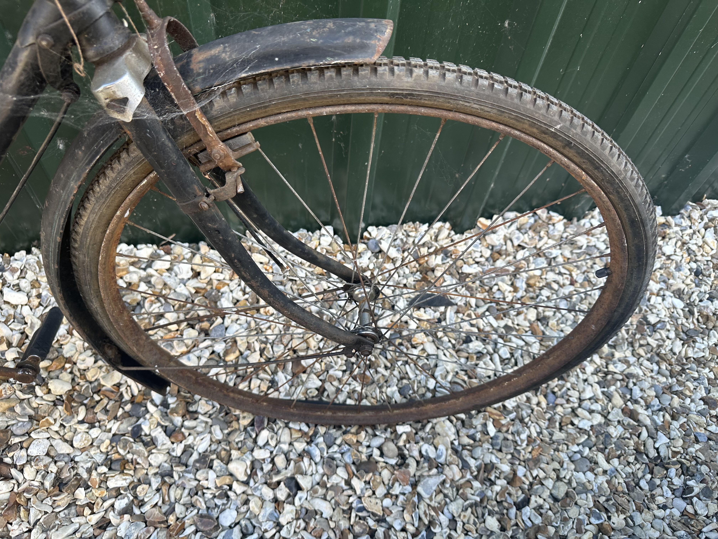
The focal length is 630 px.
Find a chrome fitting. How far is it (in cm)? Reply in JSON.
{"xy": [123, 80], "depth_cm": 49.9}
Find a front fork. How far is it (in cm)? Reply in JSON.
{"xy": [220, 228], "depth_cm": 59.8}
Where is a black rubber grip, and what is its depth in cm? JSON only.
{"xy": [44, 335], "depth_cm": 78.0}
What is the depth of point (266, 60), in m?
0.533
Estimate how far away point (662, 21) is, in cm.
87.8
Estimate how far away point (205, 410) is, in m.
0.875
